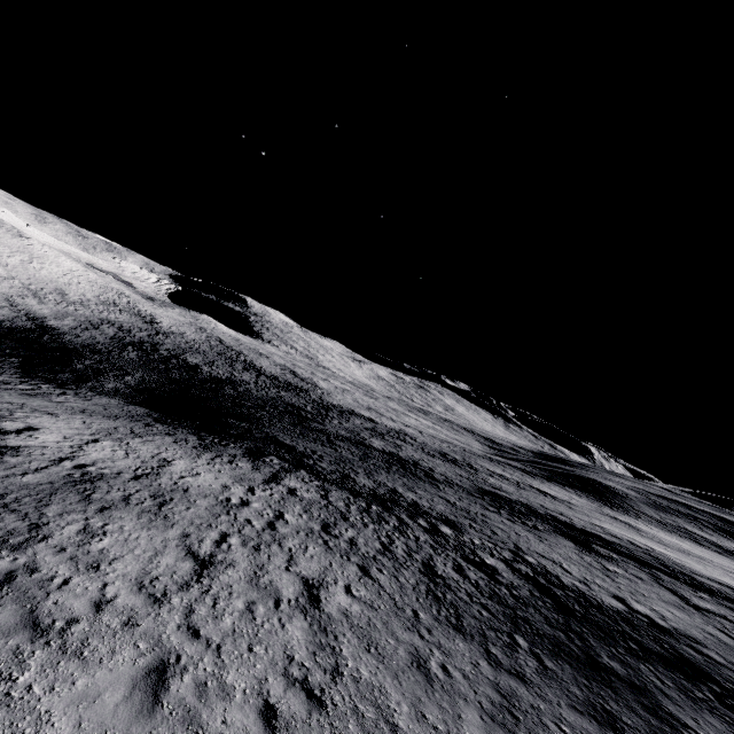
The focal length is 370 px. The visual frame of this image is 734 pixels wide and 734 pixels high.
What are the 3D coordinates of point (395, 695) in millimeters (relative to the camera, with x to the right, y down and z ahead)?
(590, 6897, 7703)

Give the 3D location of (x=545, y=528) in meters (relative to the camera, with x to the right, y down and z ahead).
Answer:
(13.36, 12.07, 27.50)

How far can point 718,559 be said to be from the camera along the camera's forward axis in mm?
42875

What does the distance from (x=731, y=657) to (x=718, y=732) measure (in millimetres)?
6771

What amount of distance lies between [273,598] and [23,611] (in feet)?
16.8

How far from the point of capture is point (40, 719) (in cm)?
505

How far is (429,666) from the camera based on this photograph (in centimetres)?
898

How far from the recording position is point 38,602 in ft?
23.1

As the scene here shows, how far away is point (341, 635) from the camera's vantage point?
909cm

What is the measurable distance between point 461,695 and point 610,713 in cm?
423

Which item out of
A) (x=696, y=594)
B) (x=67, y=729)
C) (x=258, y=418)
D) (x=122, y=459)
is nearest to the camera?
(x=67, y=729)

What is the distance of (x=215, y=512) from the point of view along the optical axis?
14.1 meters

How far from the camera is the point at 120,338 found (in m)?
70.8

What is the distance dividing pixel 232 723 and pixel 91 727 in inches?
78.5

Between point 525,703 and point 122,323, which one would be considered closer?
point 525,703

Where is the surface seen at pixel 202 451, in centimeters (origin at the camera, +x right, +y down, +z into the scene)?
(-1077, 552, 2402)

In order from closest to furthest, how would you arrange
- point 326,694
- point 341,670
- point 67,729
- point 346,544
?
1. point 67,729
2. point 326,694
3. point 341,670
4. point 346,544

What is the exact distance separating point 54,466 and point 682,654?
79.6 feet

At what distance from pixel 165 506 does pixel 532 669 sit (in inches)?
499

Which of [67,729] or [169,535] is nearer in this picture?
[67,729]

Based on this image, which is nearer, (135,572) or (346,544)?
(135,572)

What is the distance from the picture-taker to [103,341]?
66.1m

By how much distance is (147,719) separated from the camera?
18.2 ft
